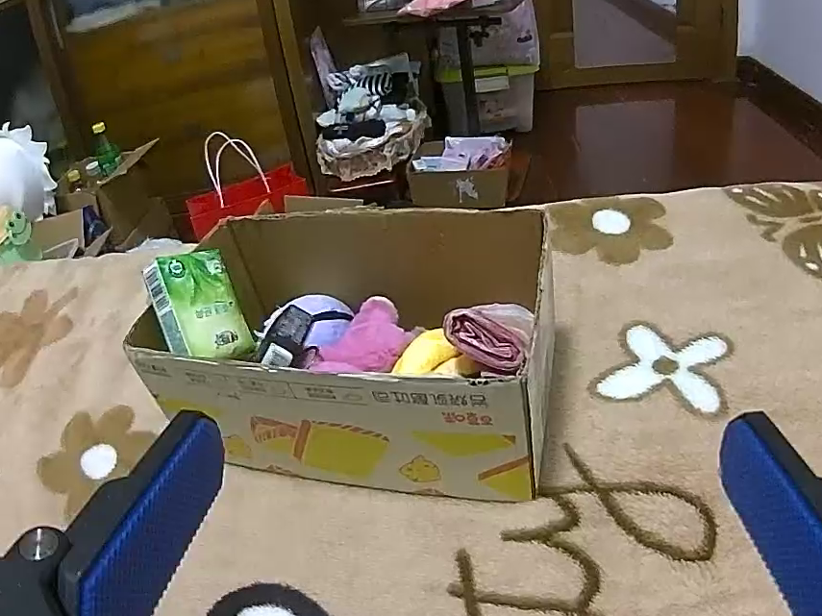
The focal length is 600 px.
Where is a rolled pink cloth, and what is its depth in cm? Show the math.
Position in the image: (490, 332)
Opposite edges: (448, 339), (534, 339)
Apparent span = 534 - 448 = 86 px
True span ~ 4.3 cm
Distance = focal length * true span / apparent span = 600 * 4.3 / 86 = 30.0 cm
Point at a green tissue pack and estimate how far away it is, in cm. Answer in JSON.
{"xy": [199, 317], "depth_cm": 33.1}
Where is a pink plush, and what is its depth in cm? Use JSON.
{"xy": [365, 334], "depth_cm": 35.8}
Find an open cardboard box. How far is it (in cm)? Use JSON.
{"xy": [370, 426], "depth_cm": 29.6}
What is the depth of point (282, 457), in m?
0.34
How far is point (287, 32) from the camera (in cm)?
132.1
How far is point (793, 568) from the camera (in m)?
0.07
